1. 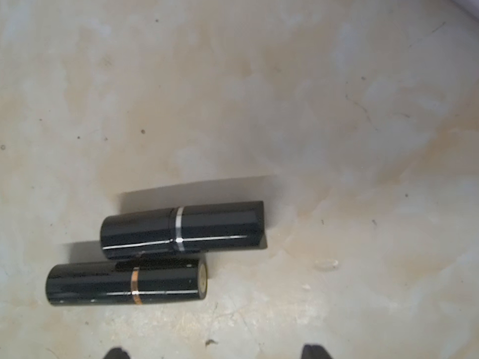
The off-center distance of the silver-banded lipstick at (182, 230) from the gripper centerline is 1.4 centimetres to the left.
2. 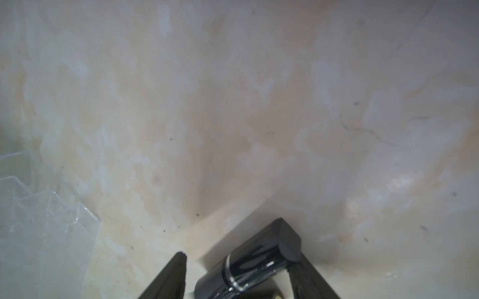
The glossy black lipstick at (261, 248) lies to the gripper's right.
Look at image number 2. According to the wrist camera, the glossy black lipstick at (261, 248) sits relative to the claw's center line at 1.5 centimetres up.
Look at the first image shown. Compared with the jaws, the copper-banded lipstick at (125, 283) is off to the left.
